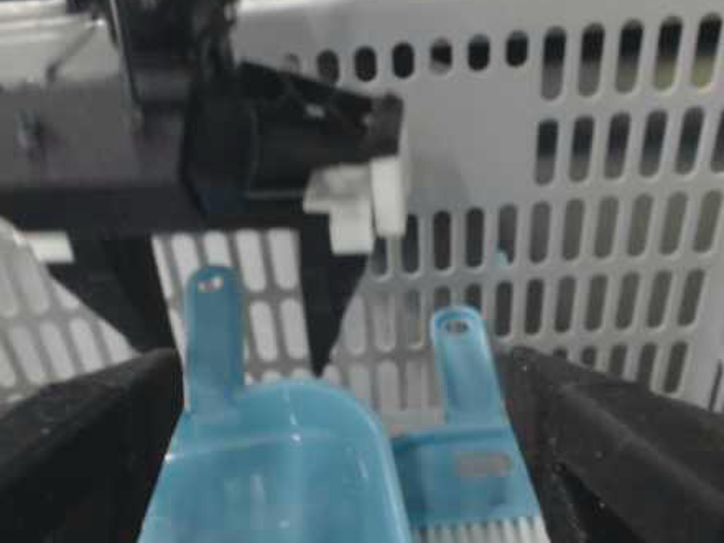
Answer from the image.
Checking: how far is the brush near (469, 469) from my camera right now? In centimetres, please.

Maybe 40.6 centimetres.

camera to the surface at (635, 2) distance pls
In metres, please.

About 0.415 metres.

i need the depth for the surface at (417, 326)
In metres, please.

It's 0.508 metres away.

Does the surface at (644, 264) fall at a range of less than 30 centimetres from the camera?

No

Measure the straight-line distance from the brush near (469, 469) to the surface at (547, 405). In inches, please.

Roughly 10.9 inches.

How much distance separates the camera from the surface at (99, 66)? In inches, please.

The depth is 16.4 inches.

